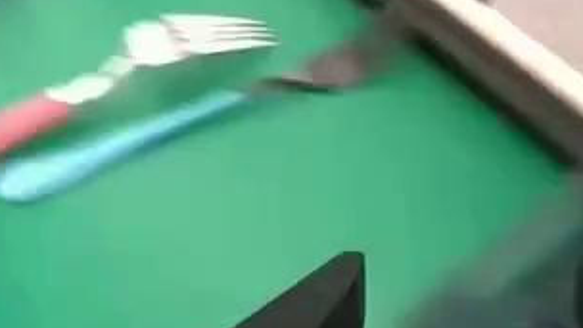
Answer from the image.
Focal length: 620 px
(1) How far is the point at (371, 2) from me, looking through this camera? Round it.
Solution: 33 centimeters
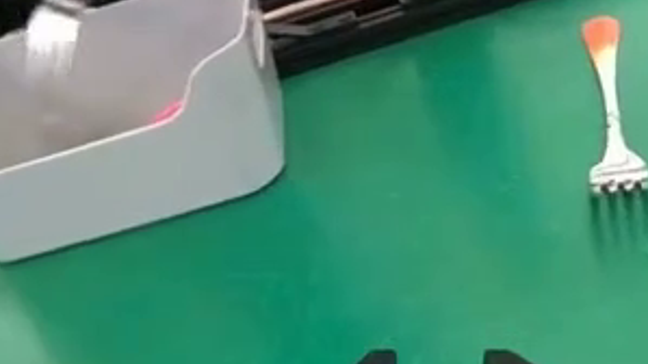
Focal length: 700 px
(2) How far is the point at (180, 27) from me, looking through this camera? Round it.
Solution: 48 centimeters
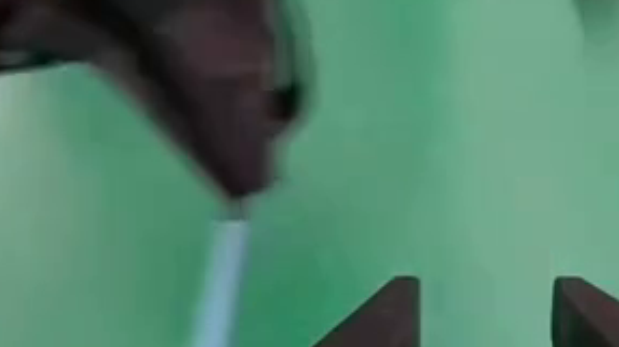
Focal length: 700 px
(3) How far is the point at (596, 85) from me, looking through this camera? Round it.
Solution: 33 centimeters
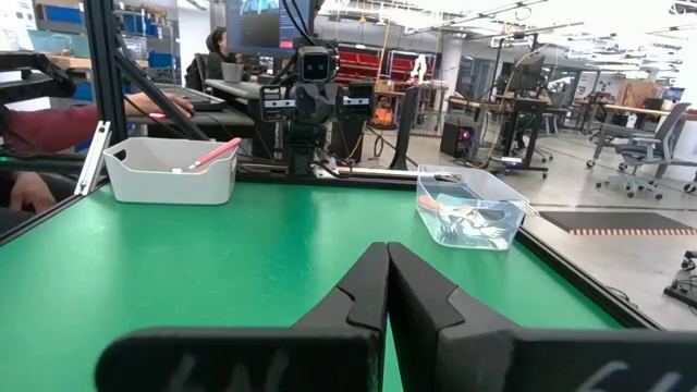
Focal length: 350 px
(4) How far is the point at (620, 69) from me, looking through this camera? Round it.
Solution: 434 centimeters
